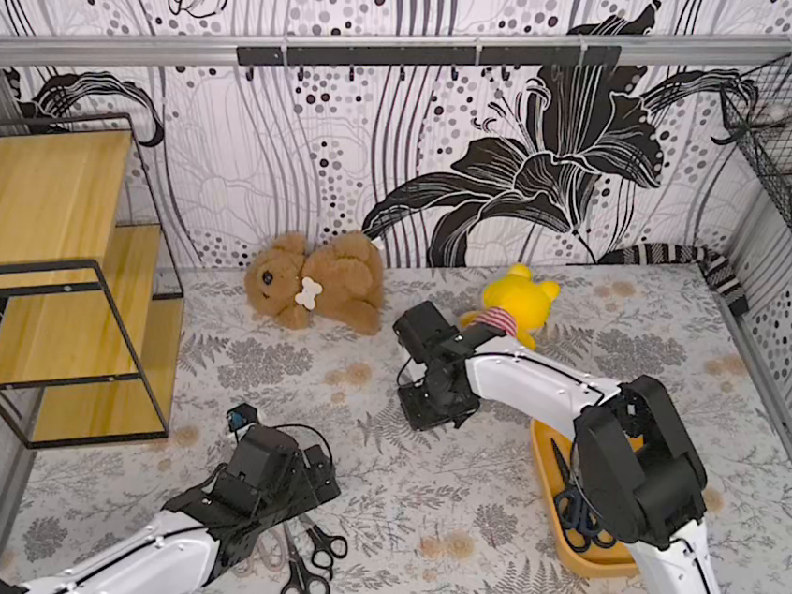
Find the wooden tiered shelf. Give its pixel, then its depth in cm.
(63, 225), 80.8 cm
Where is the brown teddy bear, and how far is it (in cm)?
(341, 285), 108.0 cm
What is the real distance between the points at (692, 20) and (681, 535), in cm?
70.5
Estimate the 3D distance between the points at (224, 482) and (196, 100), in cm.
60.4
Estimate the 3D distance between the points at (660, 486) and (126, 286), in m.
0.74
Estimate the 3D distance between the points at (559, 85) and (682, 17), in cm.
17.8
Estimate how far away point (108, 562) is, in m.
0.53
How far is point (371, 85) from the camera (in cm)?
100.3
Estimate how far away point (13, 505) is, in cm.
97.7
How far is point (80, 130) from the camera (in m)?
1.04
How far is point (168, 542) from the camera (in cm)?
58.2
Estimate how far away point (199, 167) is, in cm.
110.3
